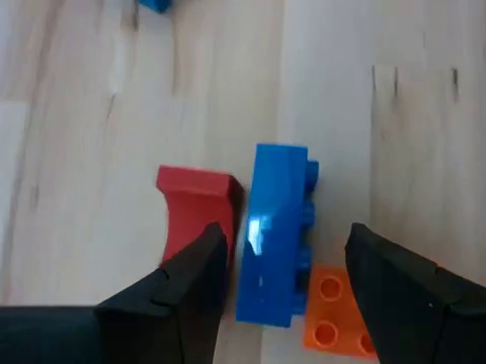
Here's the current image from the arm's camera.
Actual length of the blue block at (270, 299), please.
1. 0.110 meters 2. 0.036 meters 3. 0.192 meters 4. 0.063 meters

4. 0.063 meters

The blue block at (270, 299) — how wide is it in reality?
1. 0.020 meters 2. 0.009 meters

1. 0.020 meters

